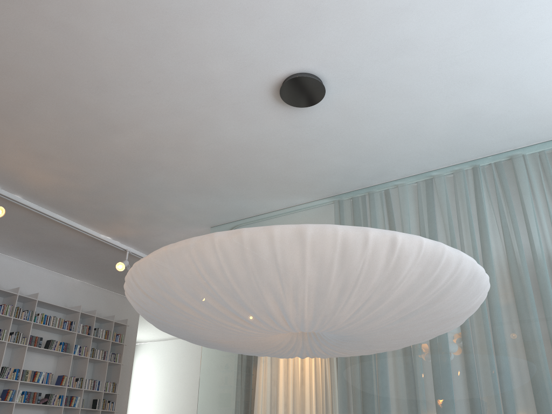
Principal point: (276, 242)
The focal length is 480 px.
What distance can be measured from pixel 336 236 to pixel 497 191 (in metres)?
2.01

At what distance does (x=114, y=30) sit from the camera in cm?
217

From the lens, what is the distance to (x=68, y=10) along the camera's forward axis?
2.08m

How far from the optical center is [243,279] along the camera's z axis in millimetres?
1454

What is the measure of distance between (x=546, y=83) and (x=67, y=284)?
488 cm

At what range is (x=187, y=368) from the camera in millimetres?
7875

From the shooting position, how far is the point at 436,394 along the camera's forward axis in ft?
8.92

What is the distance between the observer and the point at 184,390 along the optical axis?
7752 mm

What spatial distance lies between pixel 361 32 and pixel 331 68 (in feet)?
0.82

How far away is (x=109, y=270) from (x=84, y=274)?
1.13ft

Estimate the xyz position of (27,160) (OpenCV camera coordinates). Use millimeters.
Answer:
(-1661, -547, 3182)

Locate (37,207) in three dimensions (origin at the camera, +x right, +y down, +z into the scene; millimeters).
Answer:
(-1887, -277, 3772)

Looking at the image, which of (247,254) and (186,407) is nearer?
(247,254)

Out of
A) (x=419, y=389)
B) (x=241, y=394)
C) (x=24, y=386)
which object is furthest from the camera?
(x=24, y=386)

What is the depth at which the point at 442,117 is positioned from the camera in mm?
2713

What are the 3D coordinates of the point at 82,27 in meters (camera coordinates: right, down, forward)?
(-0.87, -0.98, 2.16)

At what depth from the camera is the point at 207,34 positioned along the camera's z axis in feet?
7.18

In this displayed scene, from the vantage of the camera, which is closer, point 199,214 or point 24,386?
point 199,214

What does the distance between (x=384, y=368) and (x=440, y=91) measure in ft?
5.35

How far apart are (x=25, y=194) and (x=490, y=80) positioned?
324 centimetres

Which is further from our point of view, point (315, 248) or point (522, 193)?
point (522, 193)

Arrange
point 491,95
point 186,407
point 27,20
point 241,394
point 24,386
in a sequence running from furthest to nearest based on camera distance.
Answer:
1. point 186,407
2. point 24,386
3. point 241,394
4. point 491,95
5. point 27,20

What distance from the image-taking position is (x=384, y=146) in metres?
2.98
